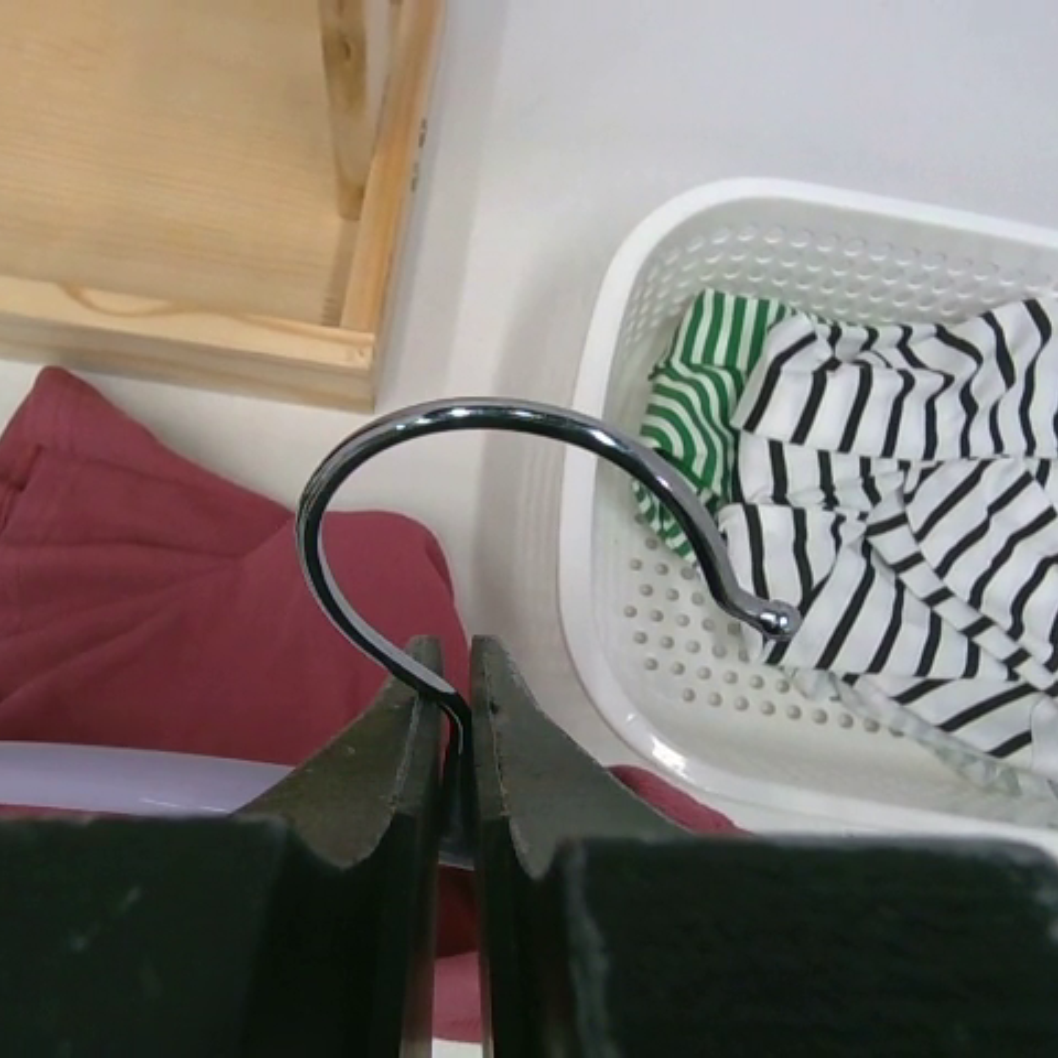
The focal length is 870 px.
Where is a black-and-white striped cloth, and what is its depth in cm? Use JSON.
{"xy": [962, 494], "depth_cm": 37.1}
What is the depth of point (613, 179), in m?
0.435
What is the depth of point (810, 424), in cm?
33.9
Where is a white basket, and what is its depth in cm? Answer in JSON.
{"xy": [713, 717], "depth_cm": 37.8}
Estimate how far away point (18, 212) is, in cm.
39.6
